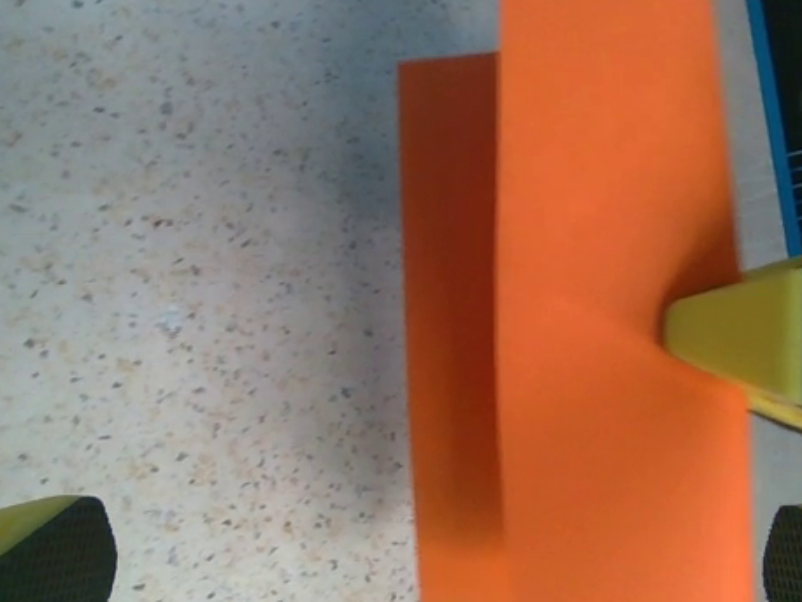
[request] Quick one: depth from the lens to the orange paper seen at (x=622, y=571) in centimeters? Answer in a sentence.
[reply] The distance from the camera to the orange paper seen at (x=622, y=571) is 18.8 cm.
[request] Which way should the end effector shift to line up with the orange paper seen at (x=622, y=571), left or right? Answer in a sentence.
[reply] Horizontally, the orange paper seen at (x=622, y=571) is offset from the gripper to the right.
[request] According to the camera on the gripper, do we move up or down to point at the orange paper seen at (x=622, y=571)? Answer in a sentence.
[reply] As shown by the wrist cam, the gripper reaches the orange paper seen at (x=622, y=571) in aim by moving down.
